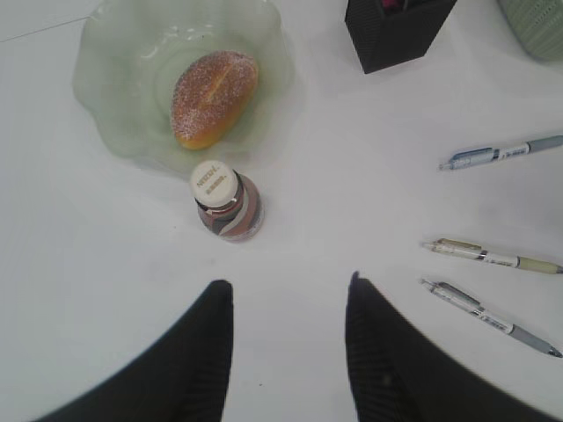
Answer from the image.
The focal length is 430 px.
What is the depth value of the spot at pixel (527, 350)?
427 mm
What is the depth value of the spot at pixel (414, 241)?
448 mm
What is the depth value of the spot at pixel (14, 166)?
471 mm
What is the depth value of the spot at pixel (407, 192)?
458 mm
What is the depth value of the spot at pixel (12, 68)?
492 mm
What is the depth value of the spot at pixel (250, 251)?
449 mm
the depth at the spot at pixel (37, 185)?
467 mm
How far are the spot at pixel (14, 166) and the spot at pixel (250, 251) from each other?
271 mm
